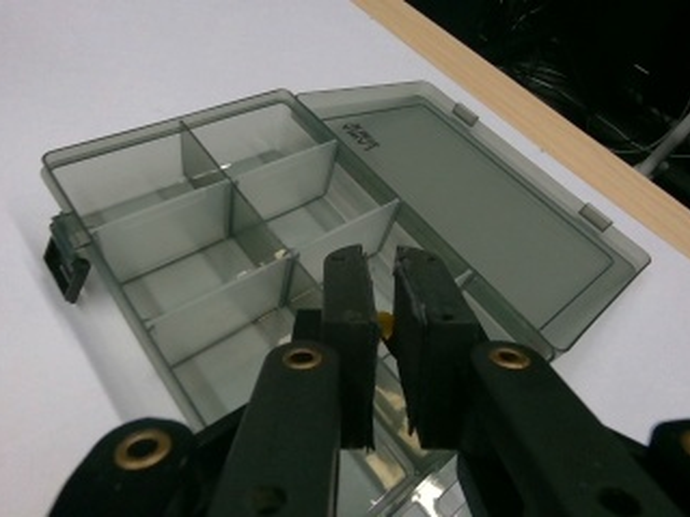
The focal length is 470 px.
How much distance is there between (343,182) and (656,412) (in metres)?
0.196

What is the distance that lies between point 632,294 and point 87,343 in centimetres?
29.0

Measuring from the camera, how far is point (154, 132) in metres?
0.225

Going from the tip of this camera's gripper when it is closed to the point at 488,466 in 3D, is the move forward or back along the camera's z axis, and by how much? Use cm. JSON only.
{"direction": "back", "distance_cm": 4.4}

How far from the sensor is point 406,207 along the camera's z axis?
0.732 ft

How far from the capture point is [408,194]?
0.285 metres

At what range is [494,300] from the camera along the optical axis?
20.2cm

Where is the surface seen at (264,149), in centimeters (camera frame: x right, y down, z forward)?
(-4.7, -6.4, 27.4)

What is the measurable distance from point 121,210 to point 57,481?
12.8 cm

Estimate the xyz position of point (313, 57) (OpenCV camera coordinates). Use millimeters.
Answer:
(-25, -159, 367)

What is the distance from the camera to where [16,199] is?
23.0 cm

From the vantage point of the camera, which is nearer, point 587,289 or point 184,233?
point 184,233

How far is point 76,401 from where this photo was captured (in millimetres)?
180

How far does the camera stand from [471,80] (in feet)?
1.415

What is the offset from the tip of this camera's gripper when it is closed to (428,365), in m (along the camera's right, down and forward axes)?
(0.006, 0.011, -0.037)

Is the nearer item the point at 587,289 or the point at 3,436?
the point at 3,436

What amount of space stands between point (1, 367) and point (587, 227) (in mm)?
318

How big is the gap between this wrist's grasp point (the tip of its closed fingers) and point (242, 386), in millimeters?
109

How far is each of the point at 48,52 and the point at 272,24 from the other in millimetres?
167

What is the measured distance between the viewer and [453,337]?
7.4cm

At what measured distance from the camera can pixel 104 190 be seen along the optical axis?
8.87 inches

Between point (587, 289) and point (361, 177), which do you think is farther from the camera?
point (587, 289)

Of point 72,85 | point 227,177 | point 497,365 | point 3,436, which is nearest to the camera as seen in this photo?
point 497,365

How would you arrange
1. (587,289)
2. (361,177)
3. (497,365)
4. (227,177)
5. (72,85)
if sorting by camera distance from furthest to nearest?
(72,85)
(587,289)
(361,177)
(227,177)
(497,365)

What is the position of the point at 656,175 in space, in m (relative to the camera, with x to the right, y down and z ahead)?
(1.017, -0.271, 1.530)

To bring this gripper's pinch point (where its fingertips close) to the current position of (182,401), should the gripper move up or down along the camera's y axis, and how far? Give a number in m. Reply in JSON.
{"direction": "down", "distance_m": 0.045}

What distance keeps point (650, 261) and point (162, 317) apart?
28.0cm
